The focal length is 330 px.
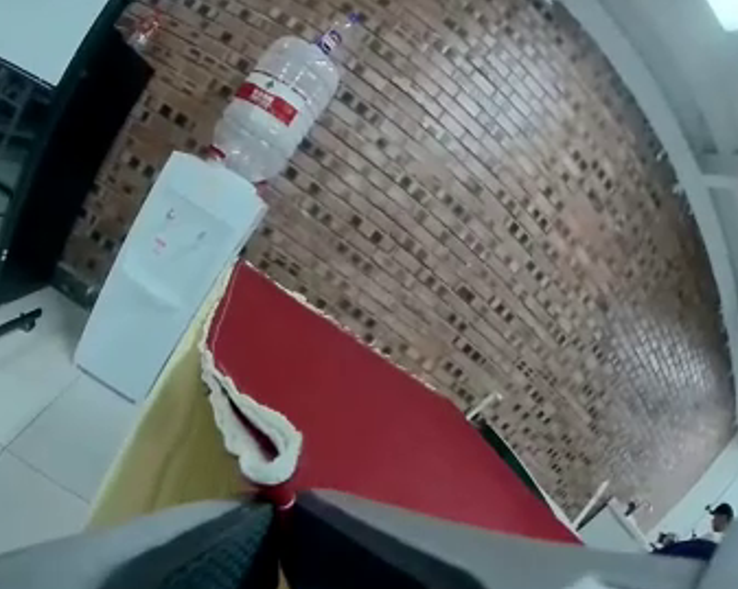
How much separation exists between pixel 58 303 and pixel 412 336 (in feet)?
5.221

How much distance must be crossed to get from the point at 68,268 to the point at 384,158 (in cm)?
141.6

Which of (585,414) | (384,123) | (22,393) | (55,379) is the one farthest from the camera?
(585,414)

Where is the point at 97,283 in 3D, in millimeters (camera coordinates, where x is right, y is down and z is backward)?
(-1150, -79, -1126)

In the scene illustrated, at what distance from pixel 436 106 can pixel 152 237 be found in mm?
1167

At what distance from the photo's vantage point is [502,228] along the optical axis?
1492 mm

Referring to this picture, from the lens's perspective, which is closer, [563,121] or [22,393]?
[22,393]

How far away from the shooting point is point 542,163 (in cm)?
145.7

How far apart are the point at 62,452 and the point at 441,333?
1.531m

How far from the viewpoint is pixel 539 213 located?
1.517 m

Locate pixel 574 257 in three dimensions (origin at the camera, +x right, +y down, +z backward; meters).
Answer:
(1.031, -0.199, -1.626)

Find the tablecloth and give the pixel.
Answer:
[353, 408]

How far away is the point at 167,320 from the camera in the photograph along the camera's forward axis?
0.896 metres

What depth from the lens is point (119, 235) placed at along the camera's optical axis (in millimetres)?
1109

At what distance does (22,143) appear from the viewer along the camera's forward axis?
59.7 cm

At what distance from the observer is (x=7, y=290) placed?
765 millimetres

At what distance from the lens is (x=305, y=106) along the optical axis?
0.917m

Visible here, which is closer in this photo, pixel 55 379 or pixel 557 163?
pixel 55 379
